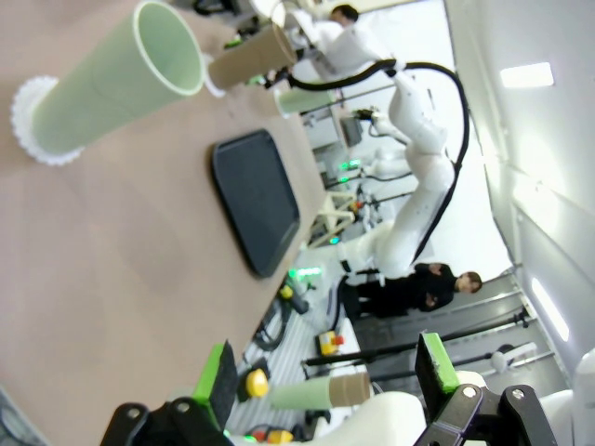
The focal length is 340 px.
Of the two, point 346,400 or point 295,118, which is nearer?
point 346,400

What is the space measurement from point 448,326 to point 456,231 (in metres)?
1.189

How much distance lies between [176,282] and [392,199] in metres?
2.752

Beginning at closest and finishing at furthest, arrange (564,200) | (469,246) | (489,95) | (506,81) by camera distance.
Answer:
(564,200) < (506,81) < (489,95) < (469,246)

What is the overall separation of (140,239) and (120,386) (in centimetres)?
16.8

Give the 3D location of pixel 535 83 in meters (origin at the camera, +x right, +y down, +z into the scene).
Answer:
(2.061, -1.261, 2.237)

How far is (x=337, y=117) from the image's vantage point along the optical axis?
7.478 ft

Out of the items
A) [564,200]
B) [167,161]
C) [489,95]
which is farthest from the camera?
[489,95]

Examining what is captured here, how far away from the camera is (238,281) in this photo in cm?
54.7

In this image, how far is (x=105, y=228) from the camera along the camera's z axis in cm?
31.5

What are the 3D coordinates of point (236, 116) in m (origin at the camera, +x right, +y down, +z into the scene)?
(-0.131, -0.238, 0.688)

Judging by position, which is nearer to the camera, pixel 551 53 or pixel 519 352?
pixel 551 53

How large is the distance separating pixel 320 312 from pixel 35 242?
1111 mm

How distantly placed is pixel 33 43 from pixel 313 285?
1.061 metres

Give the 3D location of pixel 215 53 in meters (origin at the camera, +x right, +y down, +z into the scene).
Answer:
(-0.179, -0.378, 0.652)

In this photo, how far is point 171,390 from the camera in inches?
13.48

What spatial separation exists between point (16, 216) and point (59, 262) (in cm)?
6.0

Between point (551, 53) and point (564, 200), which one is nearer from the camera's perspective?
point (551, 53)

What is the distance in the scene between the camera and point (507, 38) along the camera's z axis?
2347mm

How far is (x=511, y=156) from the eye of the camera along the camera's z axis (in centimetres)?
312.5

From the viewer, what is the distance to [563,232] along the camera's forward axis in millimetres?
2488

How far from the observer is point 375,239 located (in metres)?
1.104

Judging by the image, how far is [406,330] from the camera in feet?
11.806
